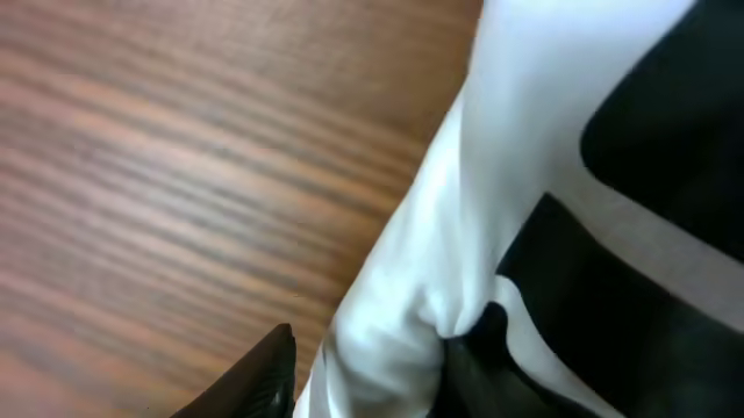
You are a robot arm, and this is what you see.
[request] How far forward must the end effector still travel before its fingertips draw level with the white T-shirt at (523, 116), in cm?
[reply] 0.8
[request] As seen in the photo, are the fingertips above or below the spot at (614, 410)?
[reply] above
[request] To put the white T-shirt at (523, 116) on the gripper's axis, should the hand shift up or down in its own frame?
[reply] up
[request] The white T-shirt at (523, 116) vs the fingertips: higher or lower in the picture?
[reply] higher
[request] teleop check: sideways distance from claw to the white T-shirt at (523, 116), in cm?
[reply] right by 3.2
